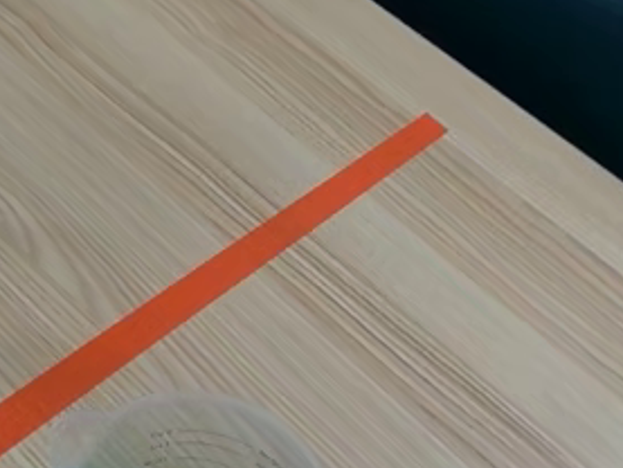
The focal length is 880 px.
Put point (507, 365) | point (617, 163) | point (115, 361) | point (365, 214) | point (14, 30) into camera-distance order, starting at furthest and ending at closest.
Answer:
point (617, 163)
point (14, 30)
point (365, 214)
point (507, 365)
point (115, 361)

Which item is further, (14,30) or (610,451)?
(14,30)

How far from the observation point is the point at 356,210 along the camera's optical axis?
494 mm

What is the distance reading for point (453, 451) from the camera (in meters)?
0.41

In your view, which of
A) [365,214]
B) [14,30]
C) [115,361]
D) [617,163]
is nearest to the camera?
[115,361]

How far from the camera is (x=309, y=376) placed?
1.379ft

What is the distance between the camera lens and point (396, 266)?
1.555 ft

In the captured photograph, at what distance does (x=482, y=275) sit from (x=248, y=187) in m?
0.14

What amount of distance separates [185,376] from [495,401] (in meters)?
0.15

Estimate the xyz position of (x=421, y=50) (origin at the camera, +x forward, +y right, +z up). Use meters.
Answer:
(0.599, 0.076, 0.126)

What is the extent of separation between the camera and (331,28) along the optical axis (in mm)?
593

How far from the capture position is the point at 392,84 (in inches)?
22.43

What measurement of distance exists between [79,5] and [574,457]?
1.288 ft

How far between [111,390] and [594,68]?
0.38m

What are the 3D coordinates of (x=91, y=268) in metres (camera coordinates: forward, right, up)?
(0.434, -0.106, -0.017)

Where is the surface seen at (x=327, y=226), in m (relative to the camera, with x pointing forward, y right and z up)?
(0.482, 0.009, 0.004)

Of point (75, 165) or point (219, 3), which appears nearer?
point (75, 165)

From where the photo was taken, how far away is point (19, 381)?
0.39 meters

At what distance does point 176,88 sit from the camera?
526mm

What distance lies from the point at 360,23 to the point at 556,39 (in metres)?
0.14

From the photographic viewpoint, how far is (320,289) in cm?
45.4
